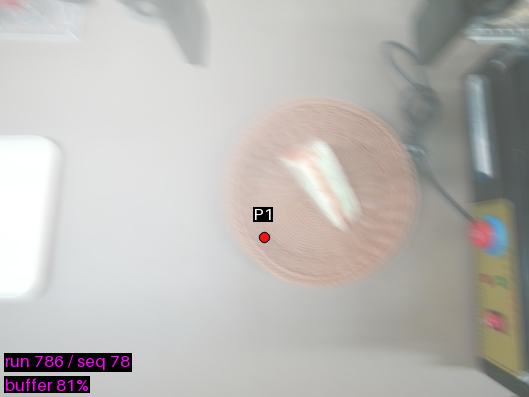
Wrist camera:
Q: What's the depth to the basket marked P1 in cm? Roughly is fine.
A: 56cm
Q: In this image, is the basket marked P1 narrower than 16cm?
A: no
